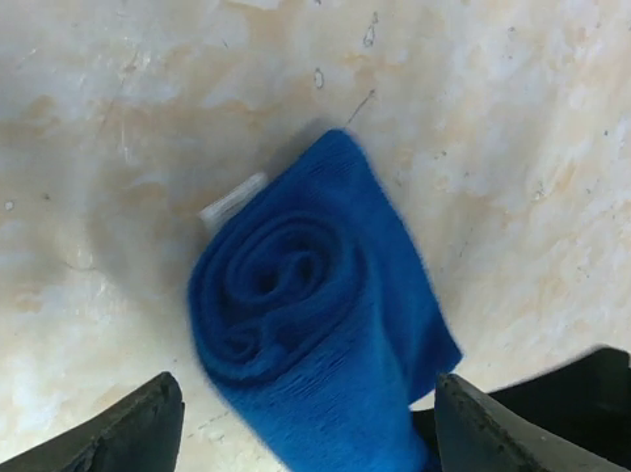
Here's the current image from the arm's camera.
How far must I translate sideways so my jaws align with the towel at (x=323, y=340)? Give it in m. 0.005m to the right
